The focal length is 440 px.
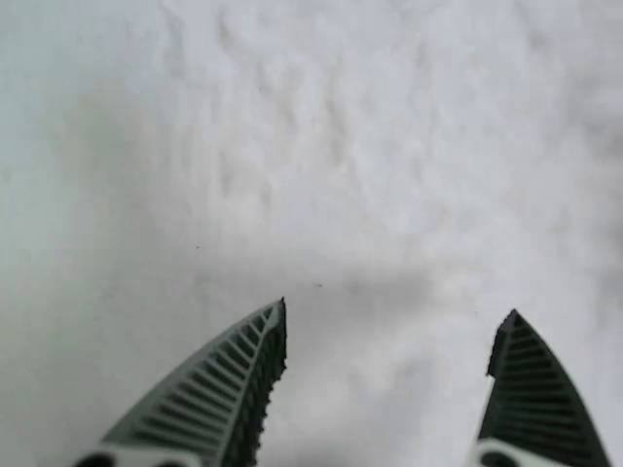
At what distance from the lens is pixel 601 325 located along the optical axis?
0.136 meters

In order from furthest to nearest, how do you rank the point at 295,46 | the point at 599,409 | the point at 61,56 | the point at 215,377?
the point at 61,56, the point at 295,46, the point at 599,409, the point at 215,377

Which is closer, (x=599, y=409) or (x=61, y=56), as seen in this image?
(x=599, y=409)

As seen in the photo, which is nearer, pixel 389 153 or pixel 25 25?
pixel 389 153

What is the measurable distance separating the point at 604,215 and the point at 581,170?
15mm

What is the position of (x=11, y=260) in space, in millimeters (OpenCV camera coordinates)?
(-125, 10, 183)

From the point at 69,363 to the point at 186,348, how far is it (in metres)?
0.052

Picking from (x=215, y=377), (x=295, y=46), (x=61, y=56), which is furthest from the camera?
(x=61, y=56)

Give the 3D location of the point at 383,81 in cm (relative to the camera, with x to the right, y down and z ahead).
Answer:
(2.4, -5.3, 15.1)

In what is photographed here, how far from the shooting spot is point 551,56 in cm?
14.0

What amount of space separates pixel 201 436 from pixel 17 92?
0.175m

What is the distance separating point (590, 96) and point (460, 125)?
39 mm

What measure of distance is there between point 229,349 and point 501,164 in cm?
10.3

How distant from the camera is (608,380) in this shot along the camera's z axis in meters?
0.136

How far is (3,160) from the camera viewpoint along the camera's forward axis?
0.185 meters

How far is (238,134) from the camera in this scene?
162mm

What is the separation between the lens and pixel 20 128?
0.183 meters

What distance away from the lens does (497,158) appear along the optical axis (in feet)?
0.469

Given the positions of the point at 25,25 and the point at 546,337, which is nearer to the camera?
the point at 546,337

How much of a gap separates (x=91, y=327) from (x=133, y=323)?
0.062ft

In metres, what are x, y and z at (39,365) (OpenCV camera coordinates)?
(-0.111, 0.053, 0.180)

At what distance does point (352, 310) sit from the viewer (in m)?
0.153

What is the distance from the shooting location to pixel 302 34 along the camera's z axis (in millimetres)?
158
